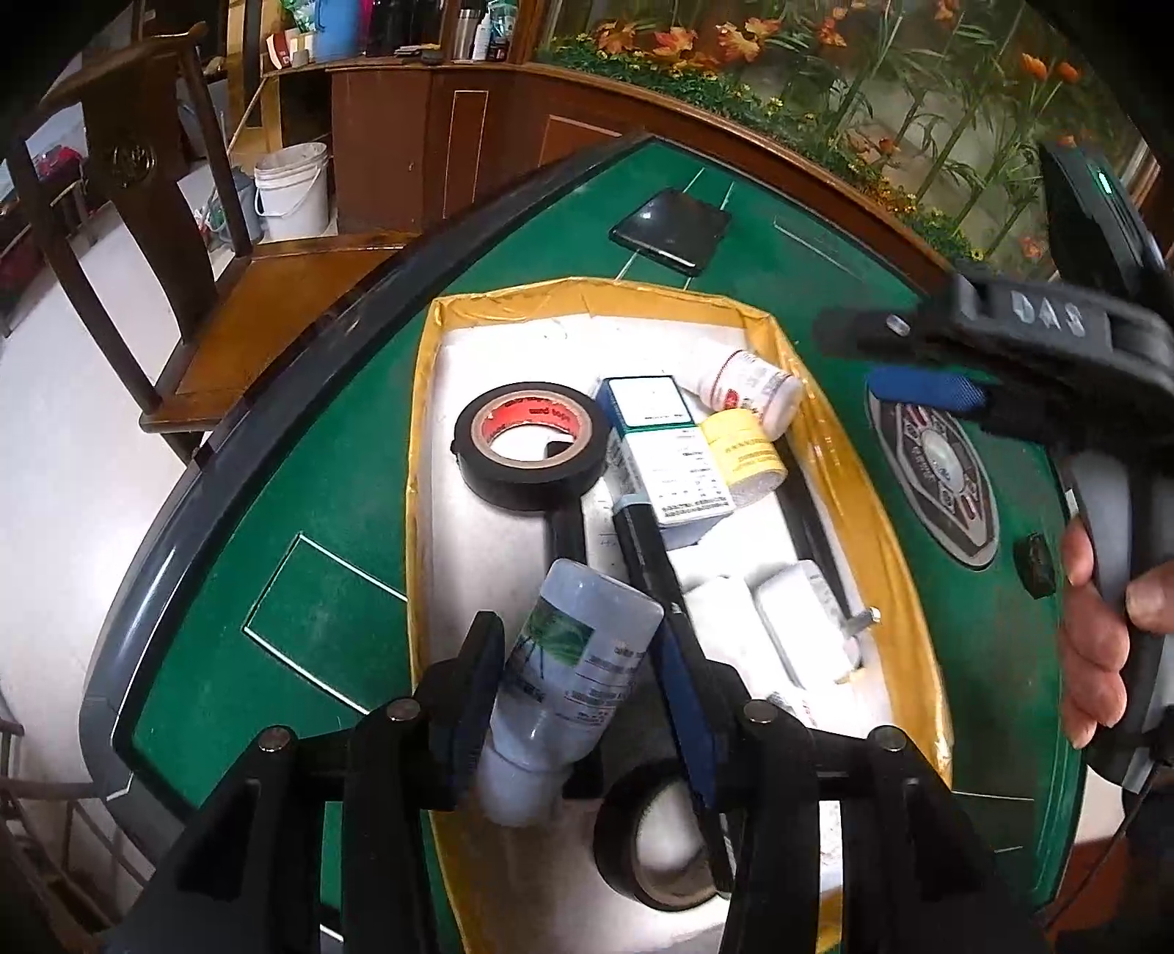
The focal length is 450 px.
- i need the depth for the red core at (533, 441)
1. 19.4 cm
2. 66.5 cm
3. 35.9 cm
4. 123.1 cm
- 1
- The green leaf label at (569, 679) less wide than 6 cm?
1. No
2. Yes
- 2
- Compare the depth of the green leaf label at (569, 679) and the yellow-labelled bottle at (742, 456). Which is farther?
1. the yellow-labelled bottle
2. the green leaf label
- 1
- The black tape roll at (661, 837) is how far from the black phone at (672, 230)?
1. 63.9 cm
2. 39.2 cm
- 2
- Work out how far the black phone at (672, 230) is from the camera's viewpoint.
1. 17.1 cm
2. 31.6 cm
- 2
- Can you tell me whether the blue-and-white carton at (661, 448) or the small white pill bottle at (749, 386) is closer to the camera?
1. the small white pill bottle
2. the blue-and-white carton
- 2
